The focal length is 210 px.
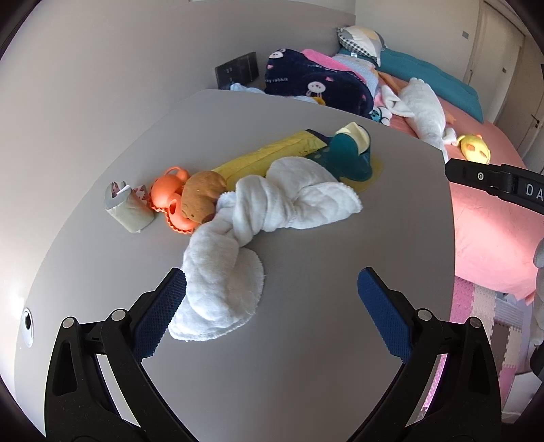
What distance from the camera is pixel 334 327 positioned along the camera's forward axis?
141 millimetres

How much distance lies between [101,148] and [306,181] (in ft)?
1.03

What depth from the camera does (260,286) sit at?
16.1 centimetres

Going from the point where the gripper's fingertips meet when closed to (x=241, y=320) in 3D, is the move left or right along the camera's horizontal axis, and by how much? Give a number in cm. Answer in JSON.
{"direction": "left", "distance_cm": 2.3}

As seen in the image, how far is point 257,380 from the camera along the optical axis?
12.0 cm

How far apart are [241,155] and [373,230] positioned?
0.17m

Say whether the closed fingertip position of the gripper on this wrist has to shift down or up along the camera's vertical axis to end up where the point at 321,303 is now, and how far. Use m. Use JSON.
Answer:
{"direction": "down", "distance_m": 0.034}

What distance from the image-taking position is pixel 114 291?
0.15m

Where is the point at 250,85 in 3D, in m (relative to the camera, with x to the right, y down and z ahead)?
(-0.065, -0.373, 0.516)

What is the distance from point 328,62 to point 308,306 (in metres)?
0.64

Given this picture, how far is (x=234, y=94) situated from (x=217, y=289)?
1.213 feet

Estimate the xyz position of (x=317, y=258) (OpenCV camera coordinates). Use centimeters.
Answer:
(3.8, 3.6, 17.5)

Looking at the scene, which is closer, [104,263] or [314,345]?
[314,345]

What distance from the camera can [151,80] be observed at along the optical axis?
0.861 ft

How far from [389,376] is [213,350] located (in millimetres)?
144

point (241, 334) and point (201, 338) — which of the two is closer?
point (201, 338)

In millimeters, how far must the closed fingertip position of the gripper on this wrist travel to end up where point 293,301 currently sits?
44

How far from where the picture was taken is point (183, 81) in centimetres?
32.7

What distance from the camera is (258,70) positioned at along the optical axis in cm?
51.2

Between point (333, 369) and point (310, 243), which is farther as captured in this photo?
point (310, 243)

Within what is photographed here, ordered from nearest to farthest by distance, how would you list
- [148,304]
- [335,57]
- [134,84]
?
[148,304] → [134,84] → [335,57]

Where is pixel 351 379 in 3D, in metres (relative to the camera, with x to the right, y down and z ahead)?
(0.060, 0.125, 0.116)

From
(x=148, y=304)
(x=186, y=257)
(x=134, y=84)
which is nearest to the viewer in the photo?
(x=148, y=304)

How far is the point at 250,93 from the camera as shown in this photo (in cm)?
35.4

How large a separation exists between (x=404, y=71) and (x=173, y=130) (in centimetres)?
177.8

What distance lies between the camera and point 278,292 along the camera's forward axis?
0.523 feet

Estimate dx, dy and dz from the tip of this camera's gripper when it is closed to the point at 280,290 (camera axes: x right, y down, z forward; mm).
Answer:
(6, 25, 30)
